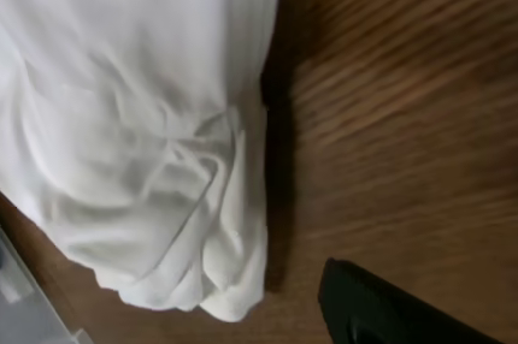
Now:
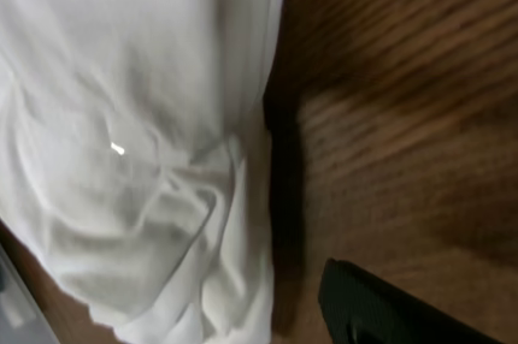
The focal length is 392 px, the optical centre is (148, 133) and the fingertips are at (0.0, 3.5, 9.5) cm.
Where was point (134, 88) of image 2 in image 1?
[144, 67]
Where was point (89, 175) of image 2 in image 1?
[98, 149]
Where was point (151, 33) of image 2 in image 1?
[161, 15]
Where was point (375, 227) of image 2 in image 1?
[357, 189]
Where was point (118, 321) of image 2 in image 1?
[125, 283]
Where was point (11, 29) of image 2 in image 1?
[22, 11]
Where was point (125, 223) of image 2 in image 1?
[132, 192]
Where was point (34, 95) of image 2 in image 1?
[43, 74]
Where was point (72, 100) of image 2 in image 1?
[84, 78]
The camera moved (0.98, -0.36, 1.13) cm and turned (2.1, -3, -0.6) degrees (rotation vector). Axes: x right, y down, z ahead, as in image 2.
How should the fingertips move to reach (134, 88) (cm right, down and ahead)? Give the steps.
Same point in image 1: (144, 67)
Lens distortion: small
Corrected for the turn = (144, 67) rotated by (-2.1, 3, 0.6) degrees = (165, 82)
Shift in x = 165 - 134 = 31 px
Pixels from centre = 165 - 148 = 17 px
Depth = (focal length * move right - pixels from centre * move ahead) / shift = (392 * 0.98 - 17 * 1.13) / 31 = (384.16 - 19.21) / 31 = 364.95 / 31 = 11.8 cm
Right of the camera = (x - centre x) * depth / focal length = (134 - 148) * 11.8 / 392 = -0.4 cm
Down from the camera = (y - centre y) * depth / focal length = (88 - 133) * 11.8 / 392 = -1.4 cm
From the fingertips = (right, down, depth) - fingertips = (-0.4, -1.4, 11.8) - (0.0, 3.5, 9.5) = (-0.4, -4.9, 2.3) cm
Would closing now pinch that exact spot? no
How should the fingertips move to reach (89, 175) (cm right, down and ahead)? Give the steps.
Same point in image 1: (98, 149)
Lens distortion: small
Corrected for the turn = (98, 149) rotated by (-2.1, 3, 0.6) degrees = (118, 163)
Shift in x = 118 - 89 = 29 px
Pixels from centre = 118 - 148 = -30 px
Depth = (focal length * move right - pixels from centre * move ahead) / shift = (392 * 0.98 - (-30) * 1.13) / 29 = (384.16 - (-33.9)) / 29 = 418.06 / 29 = 14.4 cm
Right of the camera = (x - centre x) * depth / focal length = (89 - 148) * 14.4 / 392 = -2.2 cm
Down from the camera = (y - centre y) * depth / focal length = (175 - 133) * 14.4 / 392 = 1.5 cm
From the fingertips = (right, down, depth) - fingertips = (-2.2, 1.5, 14.4) - (0.0, 3.5, 9.5) = (-2.2, -2.0, 4.9) cm
Would closing now pinch that exact spot? no
